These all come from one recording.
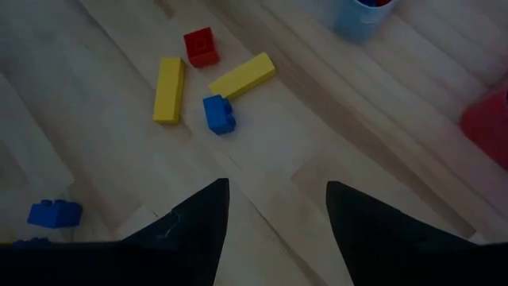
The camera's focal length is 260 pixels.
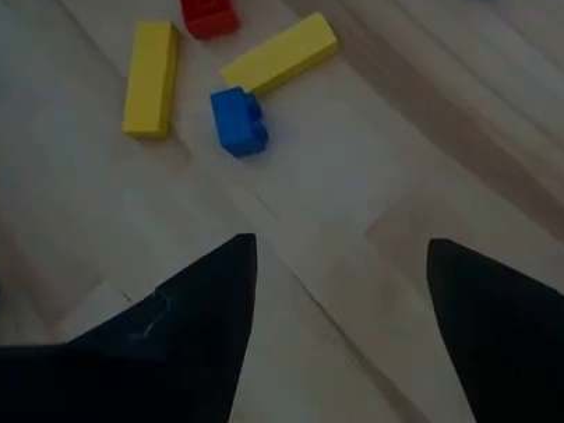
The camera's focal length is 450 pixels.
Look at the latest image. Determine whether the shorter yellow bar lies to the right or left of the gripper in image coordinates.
left
